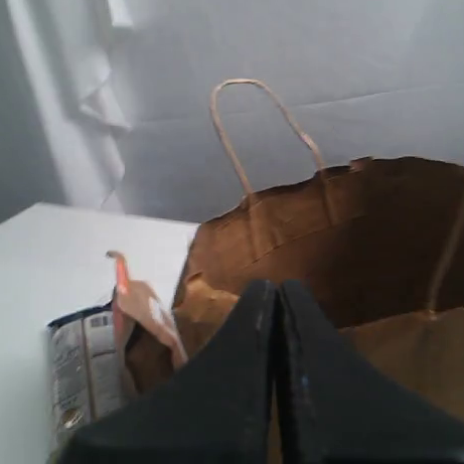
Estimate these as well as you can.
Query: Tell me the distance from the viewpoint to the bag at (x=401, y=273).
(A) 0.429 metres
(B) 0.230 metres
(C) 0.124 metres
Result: (A)
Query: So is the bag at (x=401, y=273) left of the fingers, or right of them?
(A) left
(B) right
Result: (B)
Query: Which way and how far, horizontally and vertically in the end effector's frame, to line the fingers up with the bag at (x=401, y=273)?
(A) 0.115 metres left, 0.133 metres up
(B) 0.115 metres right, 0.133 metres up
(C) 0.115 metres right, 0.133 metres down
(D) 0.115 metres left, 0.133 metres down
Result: (C)
